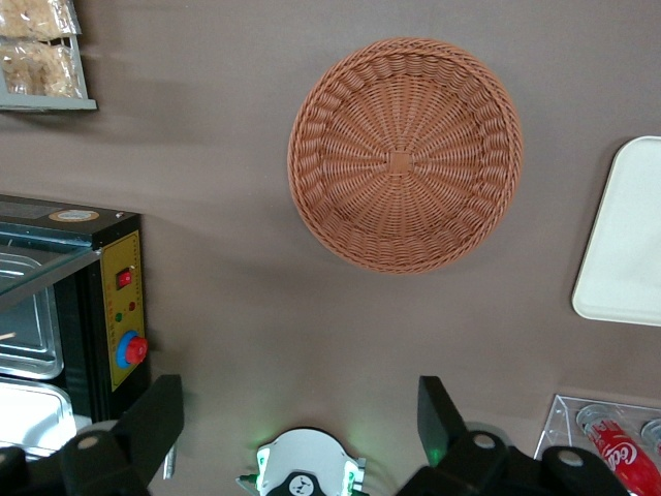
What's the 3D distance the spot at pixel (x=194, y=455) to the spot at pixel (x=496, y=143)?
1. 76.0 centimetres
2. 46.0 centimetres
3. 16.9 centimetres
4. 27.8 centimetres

1.

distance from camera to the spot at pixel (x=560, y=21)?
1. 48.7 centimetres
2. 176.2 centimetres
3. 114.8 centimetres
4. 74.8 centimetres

1.

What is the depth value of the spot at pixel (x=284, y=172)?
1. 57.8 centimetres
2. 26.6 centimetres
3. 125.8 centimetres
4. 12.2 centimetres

1.

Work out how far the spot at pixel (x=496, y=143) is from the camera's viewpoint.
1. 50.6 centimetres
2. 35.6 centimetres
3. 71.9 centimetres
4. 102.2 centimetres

1.

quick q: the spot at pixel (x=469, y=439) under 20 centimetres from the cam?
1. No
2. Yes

2.

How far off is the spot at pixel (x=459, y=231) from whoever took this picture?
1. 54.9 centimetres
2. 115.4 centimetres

1.

